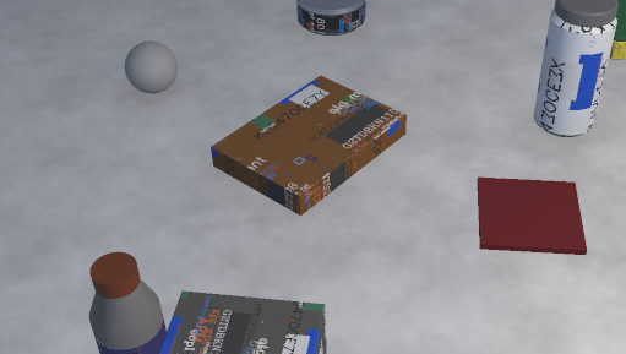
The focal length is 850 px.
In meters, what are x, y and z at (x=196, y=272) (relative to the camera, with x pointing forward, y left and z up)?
(0.740, 0.101, -0.083)

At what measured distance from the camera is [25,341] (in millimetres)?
688

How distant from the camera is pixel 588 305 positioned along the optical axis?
693mm

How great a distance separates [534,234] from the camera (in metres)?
0.752

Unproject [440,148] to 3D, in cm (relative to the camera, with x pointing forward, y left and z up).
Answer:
(86.2, -13.1, 2.9)

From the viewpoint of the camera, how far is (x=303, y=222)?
2.573ft

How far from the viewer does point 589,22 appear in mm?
781

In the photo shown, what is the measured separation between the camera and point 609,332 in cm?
67.1

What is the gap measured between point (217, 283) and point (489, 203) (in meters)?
0.262

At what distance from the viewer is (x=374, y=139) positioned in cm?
83.7

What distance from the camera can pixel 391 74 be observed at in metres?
0.972
